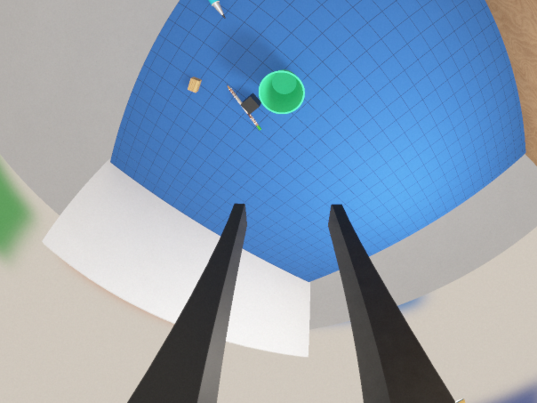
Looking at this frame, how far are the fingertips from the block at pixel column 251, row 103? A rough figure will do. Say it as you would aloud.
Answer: three hundred seventy-one millimetres
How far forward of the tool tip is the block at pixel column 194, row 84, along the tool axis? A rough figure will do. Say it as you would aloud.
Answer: three hundred seventy-six millimetres
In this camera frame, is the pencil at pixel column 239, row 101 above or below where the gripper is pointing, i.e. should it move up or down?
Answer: up
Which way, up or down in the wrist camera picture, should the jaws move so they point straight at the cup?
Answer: up
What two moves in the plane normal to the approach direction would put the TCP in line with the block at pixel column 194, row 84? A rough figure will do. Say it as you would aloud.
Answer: left: two hundred millimetres; up: seventy-eight millimetres
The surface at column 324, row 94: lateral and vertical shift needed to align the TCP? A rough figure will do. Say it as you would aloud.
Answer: right: ninety millimetres; up: forty-nine millimetres
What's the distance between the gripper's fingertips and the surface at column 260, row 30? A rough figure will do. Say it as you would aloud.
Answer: four hundred seven millimetres
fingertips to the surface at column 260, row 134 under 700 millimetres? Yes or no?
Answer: yes
